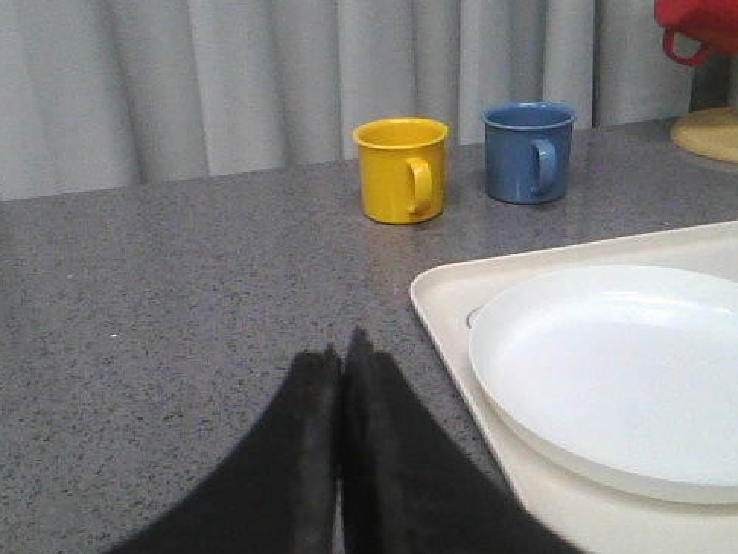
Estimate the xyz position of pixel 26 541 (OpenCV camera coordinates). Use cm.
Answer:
(-14.7, 11.3, 32.6)

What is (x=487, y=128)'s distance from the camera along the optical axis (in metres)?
0.629

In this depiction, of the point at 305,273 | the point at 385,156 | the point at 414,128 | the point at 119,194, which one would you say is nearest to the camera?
the point at 305,273

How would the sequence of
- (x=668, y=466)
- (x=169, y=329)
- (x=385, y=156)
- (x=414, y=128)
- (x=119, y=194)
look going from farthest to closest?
1. (x=119, y=194)
2. (x=414, y=128)
3. (x=385, y=156)
4. (x=169, y=329)
5. (x=668, y=466)

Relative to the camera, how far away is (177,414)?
1.307ft

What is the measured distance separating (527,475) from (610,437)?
0.159 feet

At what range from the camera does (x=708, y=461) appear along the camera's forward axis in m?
0.346

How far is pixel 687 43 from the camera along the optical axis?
0.737m

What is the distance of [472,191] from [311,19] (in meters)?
0.233

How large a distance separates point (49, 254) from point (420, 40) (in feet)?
1.342

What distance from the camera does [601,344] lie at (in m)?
0.434

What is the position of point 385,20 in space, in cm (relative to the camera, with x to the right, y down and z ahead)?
(1.6, -25.0, 71.7)

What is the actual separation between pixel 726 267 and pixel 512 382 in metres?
0.202

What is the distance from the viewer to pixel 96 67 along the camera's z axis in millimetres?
668

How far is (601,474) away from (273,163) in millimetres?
504

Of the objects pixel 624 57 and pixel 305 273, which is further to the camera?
pixel 624 57

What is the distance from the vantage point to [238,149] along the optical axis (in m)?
0.737

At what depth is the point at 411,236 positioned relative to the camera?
58.6 centimetres

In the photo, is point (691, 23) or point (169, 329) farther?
point (691, 23)

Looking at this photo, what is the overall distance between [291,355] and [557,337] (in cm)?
15.8

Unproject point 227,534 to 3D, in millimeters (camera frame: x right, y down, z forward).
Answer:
(-13, 23, 68)

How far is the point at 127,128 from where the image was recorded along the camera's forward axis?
70.8cm

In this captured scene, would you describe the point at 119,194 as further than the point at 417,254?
Yes
